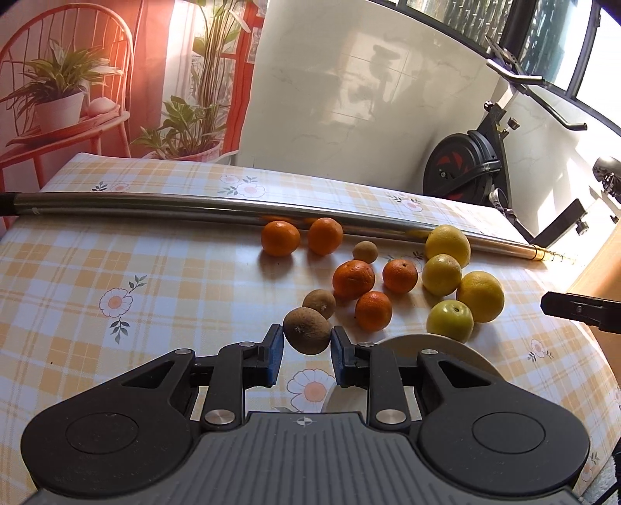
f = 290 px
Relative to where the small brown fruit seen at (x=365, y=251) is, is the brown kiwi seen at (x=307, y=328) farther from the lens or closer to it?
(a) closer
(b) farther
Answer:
(a)
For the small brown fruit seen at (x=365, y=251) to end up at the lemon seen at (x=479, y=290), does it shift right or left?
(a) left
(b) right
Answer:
(b)
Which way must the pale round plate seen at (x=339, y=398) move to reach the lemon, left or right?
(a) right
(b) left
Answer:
(a)
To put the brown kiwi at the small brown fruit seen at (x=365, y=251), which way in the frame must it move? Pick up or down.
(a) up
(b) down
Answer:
(a)
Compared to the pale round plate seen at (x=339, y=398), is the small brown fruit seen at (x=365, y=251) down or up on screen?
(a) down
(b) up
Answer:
(b)
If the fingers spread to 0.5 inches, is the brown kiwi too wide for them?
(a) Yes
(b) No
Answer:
(a)
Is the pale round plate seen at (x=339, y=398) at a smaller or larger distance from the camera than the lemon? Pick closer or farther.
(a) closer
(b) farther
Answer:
(a)
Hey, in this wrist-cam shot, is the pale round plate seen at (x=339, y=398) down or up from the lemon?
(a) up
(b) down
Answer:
(b)
